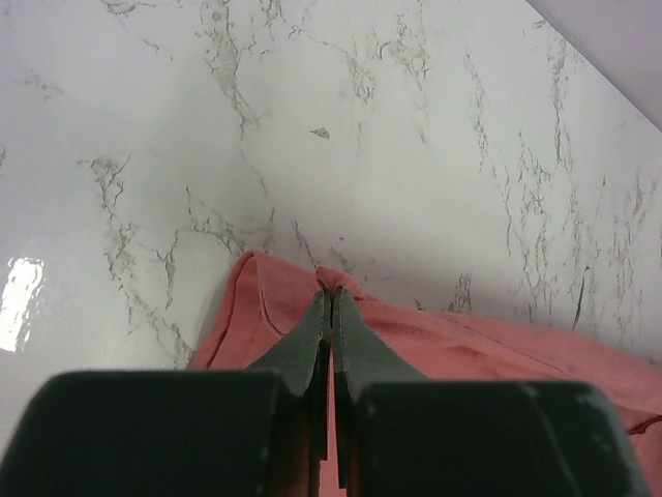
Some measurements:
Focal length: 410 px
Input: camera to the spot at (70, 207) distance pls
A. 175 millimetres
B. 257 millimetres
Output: A
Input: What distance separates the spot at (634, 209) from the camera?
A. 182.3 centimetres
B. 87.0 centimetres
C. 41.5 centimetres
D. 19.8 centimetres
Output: C
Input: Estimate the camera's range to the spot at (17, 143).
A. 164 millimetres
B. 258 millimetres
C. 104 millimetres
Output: A
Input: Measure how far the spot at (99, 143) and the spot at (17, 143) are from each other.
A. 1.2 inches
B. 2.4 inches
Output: A
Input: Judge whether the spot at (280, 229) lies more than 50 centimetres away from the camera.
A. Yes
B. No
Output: B
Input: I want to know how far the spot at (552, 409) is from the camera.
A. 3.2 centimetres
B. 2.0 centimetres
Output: A
